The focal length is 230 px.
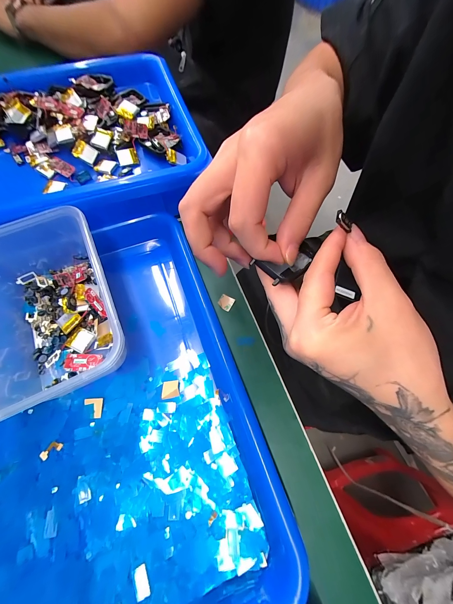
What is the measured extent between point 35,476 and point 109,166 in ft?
0.97

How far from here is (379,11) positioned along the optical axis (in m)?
0.21

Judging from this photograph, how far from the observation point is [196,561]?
15.3cm

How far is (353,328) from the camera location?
0.13 metres

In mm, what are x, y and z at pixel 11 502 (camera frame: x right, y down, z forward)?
(-156, 146, 168)

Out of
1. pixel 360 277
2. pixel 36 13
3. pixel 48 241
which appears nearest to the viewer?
pixel 360 277

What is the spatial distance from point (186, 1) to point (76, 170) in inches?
17.02

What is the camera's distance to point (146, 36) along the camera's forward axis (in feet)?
1.47

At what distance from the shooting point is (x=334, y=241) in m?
0.15

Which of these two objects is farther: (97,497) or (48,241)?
(48,241)

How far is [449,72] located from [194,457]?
1.176 ft

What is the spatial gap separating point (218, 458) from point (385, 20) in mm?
408

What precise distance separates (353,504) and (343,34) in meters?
0.83

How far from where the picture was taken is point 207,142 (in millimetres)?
711

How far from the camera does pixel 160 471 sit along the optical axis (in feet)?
0.57

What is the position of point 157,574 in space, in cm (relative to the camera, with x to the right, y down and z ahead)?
(-4.5, 17.7, 15.1)

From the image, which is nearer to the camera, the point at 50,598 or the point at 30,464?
the point at 50,598

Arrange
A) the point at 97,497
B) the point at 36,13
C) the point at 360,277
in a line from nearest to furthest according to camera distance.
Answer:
the point at 360,277, the point at 97,497, the point at 36,13

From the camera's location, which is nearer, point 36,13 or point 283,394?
point 283,394

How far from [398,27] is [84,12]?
0.49 meters

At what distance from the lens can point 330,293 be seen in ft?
0.45

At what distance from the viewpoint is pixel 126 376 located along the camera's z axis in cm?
20.5

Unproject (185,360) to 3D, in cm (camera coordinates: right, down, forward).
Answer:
(-3.8, 5.4, 21.4)
